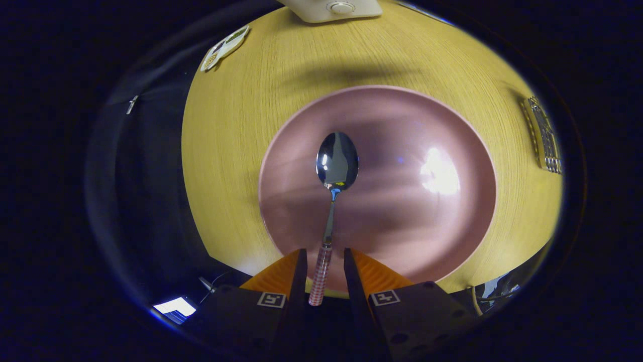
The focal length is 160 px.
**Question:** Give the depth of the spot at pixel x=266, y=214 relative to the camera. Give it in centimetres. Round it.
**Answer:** 15cm or so.

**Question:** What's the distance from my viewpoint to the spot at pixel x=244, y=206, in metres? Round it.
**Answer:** 0.21m from the camera.

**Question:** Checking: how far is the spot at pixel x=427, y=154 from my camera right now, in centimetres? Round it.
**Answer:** It's about 11cm away.

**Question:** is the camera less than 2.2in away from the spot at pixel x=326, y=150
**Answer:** No

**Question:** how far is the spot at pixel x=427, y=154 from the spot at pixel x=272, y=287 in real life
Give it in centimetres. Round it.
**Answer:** About 15cm apart.

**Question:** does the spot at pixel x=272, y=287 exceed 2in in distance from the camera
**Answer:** Yes

